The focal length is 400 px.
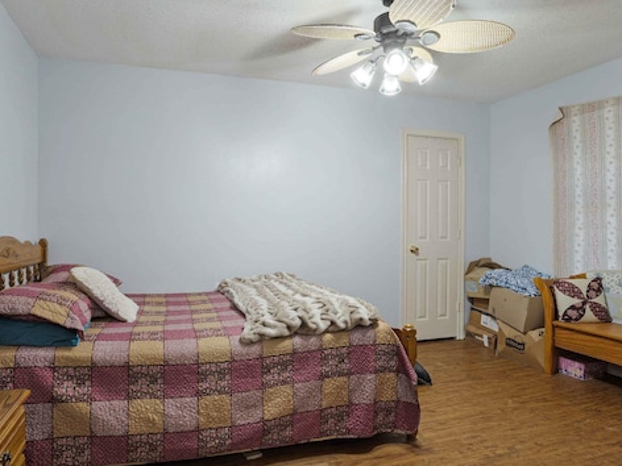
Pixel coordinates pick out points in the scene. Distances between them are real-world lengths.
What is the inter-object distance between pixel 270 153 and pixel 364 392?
2.41 m

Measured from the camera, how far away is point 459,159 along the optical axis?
4.63 m

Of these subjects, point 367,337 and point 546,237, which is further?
point 546,237

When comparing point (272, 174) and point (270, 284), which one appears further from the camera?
point (272, 174)

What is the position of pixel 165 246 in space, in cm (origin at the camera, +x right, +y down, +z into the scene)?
(-132, 13, 347)

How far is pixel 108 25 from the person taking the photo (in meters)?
2.63

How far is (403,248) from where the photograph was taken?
4372mm

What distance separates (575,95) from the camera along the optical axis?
3916 mm

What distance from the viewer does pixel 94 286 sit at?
2183mm

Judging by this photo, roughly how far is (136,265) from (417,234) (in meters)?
2.89

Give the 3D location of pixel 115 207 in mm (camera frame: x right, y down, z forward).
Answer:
(-1711, -224, 3311)

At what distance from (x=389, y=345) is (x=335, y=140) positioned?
2.43m

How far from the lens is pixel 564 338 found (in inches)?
136

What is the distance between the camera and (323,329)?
212cm

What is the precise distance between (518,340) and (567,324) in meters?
0.49

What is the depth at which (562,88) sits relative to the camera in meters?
4.04

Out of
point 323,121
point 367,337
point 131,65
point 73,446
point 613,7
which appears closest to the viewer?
point 73,446

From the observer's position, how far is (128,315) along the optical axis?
2250mm

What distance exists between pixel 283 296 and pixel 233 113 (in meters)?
1.95

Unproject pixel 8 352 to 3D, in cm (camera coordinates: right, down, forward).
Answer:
(-137, 54, 166)

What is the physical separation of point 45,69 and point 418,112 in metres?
3.58

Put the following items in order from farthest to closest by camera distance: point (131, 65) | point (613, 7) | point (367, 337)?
1. point (131, 65)
2. point (613, 7)
3. point (367, 337)
